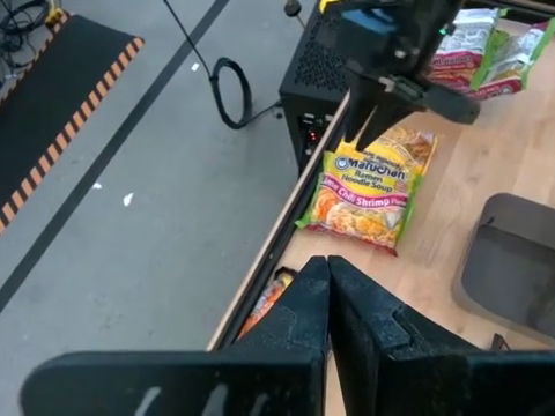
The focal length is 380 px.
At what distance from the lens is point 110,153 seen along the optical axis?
1.72 metres

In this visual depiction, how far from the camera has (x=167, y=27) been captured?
196.5cm

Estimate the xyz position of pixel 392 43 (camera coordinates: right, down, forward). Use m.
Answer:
(0.095, -0.136, 0.304)

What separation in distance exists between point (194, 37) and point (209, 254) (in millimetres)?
1140

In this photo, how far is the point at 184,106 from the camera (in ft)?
5.74

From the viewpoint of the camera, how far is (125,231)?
61.26 inches

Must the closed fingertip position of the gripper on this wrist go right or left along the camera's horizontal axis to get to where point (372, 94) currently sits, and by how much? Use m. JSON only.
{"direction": "right", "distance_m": 0.082}

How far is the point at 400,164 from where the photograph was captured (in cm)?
51.6

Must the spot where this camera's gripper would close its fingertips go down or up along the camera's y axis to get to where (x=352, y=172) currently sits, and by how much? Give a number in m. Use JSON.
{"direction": "up", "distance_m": 0.068}

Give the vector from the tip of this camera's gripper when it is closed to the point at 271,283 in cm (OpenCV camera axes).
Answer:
(-2.4, 8.0, 38.7)

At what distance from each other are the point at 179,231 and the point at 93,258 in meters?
0.37

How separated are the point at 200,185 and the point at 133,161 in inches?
13.78

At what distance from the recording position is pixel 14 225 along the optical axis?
165.6 cm

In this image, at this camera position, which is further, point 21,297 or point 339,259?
point 21,297

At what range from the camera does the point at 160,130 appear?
172.2 cm

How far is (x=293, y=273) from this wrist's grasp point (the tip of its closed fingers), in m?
0.40

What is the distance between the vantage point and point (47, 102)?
6.192ft

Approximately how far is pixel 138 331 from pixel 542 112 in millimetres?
1378

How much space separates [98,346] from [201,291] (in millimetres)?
423

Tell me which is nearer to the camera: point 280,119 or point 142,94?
point 280,119

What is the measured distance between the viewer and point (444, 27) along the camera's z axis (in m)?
0.33

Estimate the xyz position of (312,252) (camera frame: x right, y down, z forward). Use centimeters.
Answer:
(5.0, 6.2, 52.3)

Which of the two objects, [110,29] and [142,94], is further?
[110,29]

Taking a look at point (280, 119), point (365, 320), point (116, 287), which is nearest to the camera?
point (365, 320)

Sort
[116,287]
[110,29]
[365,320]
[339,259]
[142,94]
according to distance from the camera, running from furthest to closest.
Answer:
[110,29] → [142,94] → [116,287] → [339,259] → [365,320]

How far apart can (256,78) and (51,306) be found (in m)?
1.28

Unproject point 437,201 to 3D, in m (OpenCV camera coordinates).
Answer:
(0.228, -0.009, 0.521)
